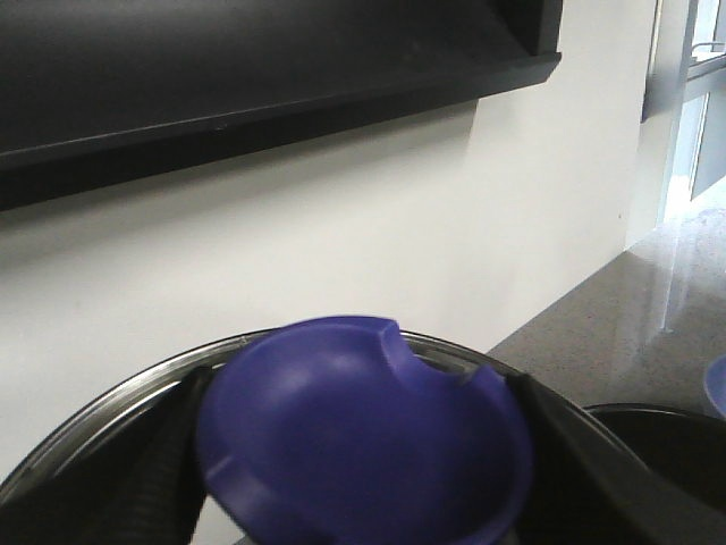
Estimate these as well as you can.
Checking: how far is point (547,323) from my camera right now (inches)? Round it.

27 inches

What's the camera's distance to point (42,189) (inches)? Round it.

9 inches

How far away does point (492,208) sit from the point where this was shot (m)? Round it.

0.57 meters

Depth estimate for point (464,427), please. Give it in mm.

103 millimeters

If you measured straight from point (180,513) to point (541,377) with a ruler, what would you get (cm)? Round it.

55 centimeters

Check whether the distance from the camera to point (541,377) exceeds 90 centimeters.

No

